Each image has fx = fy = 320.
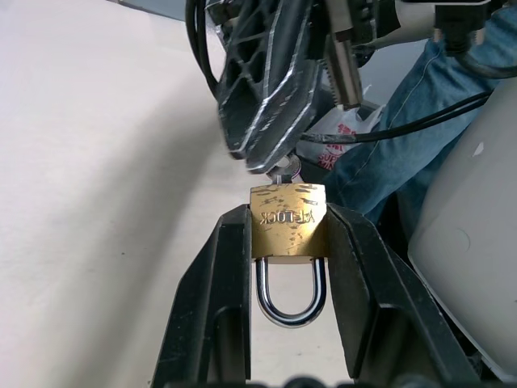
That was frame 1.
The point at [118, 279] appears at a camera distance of 202 mm.
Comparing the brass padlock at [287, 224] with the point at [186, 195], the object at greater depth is the point at [186, 195].
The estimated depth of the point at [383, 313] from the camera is 60 mm.
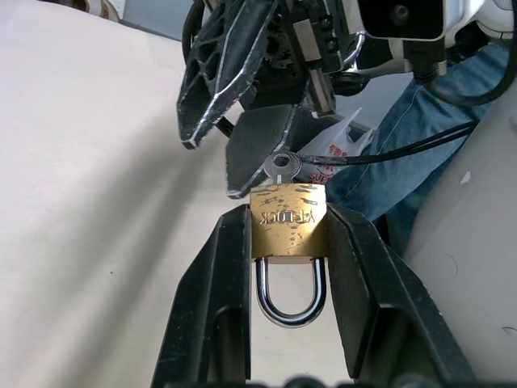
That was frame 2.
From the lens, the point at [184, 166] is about 324 mm away.
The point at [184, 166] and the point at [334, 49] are 214 mm apart.
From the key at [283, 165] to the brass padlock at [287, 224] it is 31 mm.
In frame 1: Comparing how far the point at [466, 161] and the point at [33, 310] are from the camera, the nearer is the point at [33, 310].
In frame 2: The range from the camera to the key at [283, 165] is 115 mm.
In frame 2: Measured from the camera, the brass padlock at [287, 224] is 91 mm away.
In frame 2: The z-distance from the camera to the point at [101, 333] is 182 mm.
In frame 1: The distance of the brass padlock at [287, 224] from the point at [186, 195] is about 199 mm.
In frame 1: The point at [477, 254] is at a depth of 239 mm.
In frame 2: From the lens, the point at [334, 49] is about 143 mm away.
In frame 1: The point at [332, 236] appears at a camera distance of 87 mm.
